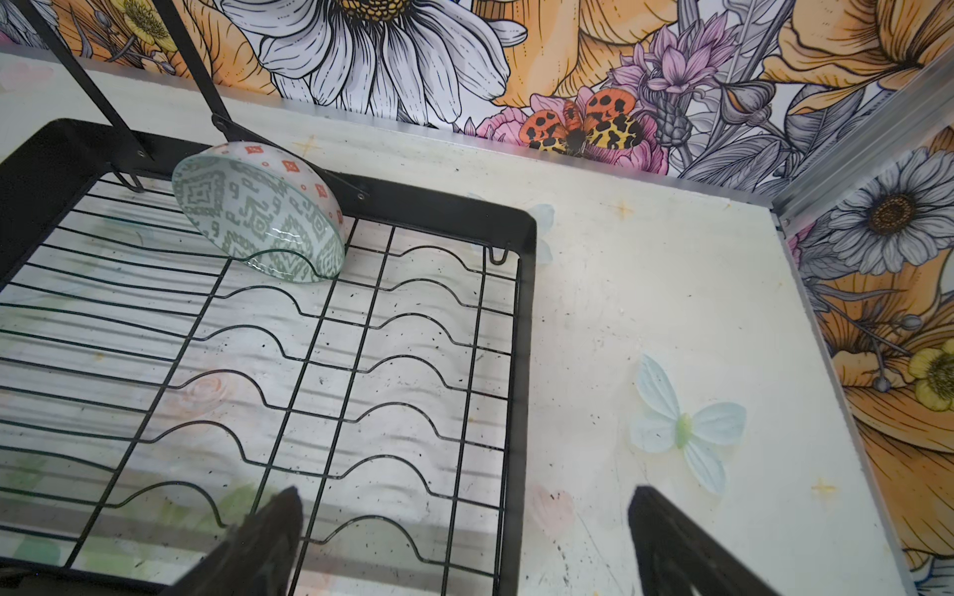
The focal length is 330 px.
in the photo, does the bowl at (253, 197) have to go down or up to get to the dish rack at (200, 383)?
=> down
Seen in this image, does the gripper lie left or right of the bowl at (253, 197)?
=> right
hey, quick one: which side does the dish rack at (200, 383) need to scoot toward to be centred horizontally in the picture?
=> right
